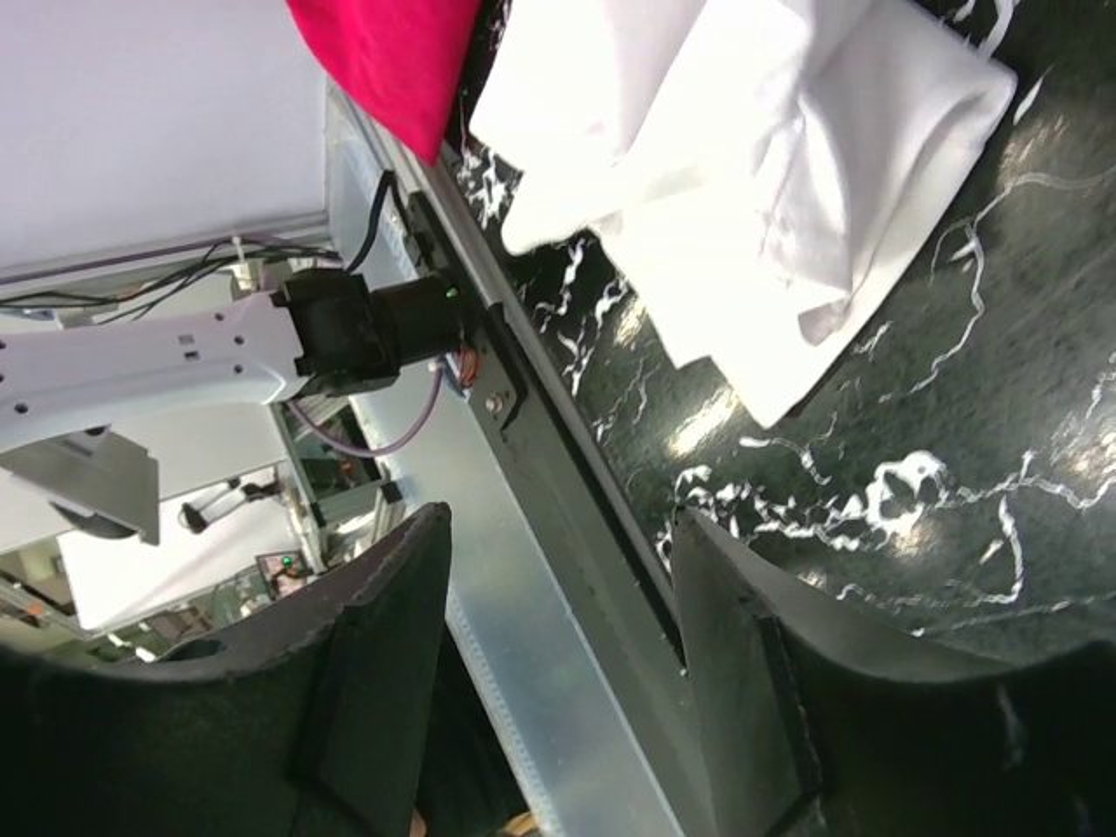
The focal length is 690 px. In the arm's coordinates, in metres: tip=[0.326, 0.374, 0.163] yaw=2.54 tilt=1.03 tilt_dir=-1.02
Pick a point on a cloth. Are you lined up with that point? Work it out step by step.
Cloth: at (811, 131)
Spot straight below the gripper: (949, 357)
Gap right in the picture ≈ -0.028 m
Gap up in the picture ≈ 0.068 m
Picture right, in the arm's axes = (cos(yaw), sin(yaw)) = (cos(2.54), sin(2.54)) = (-0.824, 0.566)
Picture up, in the arm's axes = (-sin(yaw), cos(yaw)) = (-0.566, -0.824)
Move = gap right * picture right + gap up * picture up = -0.028 * (-0.824, 0.566) + 0.068 * (-0.566, -0.824) = (-0.015, -0.072) m
Goal = tip + move = (0.326, 0.374) + (-0.015, -0.072) = (0.311, 0.302) m
Distance to move = sqrt((-0.015)^2 + (-0.072)^2) = 0.074 m
Lined up (within 0.02 m)? 0.074 >= 0.02, so no
